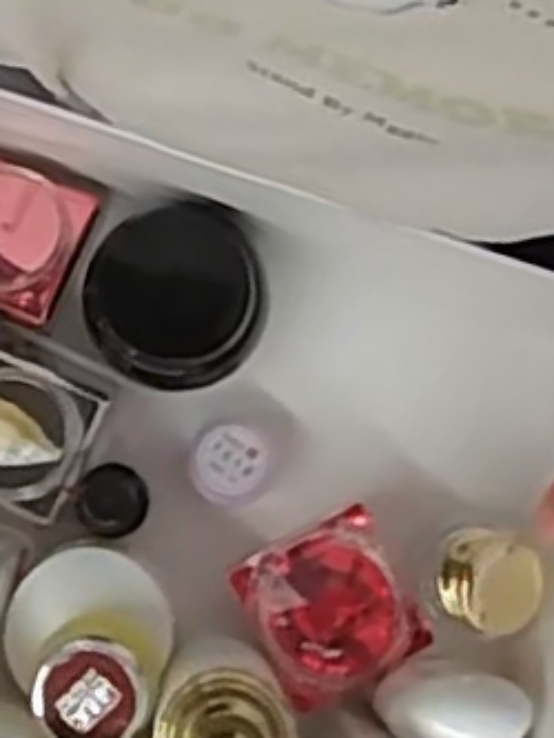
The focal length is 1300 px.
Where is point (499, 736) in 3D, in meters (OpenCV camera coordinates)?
(0.071, 0.119, 0.445)

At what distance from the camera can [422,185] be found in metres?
0.38

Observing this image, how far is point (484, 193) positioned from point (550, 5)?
4.07 inches

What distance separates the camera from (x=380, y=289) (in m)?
0.54

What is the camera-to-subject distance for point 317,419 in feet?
1.77

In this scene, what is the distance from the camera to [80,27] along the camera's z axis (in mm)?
333

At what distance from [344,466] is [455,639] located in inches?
3.09

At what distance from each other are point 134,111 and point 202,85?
0.172 ft

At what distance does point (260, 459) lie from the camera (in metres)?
0.51

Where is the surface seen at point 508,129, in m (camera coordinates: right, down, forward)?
(0.056, -0.059, 0.318)

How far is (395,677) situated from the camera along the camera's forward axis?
1.628ft

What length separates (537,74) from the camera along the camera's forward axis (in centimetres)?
28.9

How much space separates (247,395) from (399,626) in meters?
0.11

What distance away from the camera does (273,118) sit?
1.214ft

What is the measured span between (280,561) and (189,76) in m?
0.21

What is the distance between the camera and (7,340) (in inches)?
20.71

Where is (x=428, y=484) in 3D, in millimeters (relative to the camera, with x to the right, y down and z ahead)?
(61, 46, 543)
